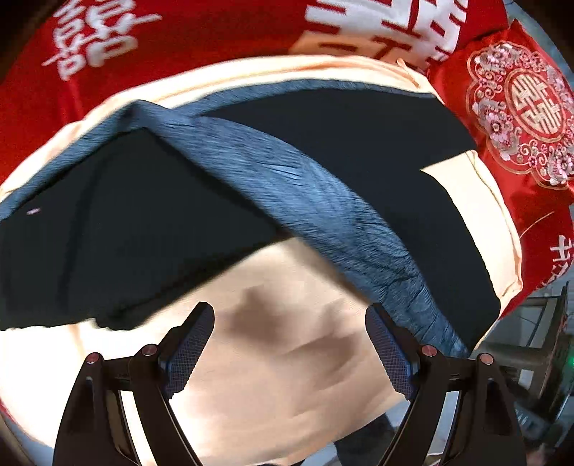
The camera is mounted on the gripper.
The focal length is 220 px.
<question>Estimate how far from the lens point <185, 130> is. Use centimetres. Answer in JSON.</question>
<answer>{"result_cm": 15.1}</answer>
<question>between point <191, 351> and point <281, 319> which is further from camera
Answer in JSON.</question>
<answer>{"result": "point <281, 319>"}</answer>
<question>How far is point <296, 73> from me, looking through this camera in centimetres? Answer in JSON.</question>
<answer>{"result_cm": 21.8}</answer>
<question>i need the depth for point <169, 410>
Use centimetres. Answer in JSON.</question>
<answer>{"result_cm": 4.4}</answer>
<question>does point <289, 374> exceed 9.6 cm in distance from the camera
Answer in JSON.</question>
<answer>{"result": true}</answer>
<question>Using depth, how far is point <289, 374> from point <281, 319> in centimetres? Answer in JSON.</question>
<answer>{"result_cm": 4.9}</answer>
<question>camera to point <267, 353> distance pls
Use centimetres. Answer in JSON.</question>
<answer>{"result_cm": 15.9}</answer>
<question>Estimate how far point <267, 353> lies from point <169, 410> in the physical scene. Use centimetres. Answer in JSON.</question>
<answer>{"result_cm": 12.2}</answer>
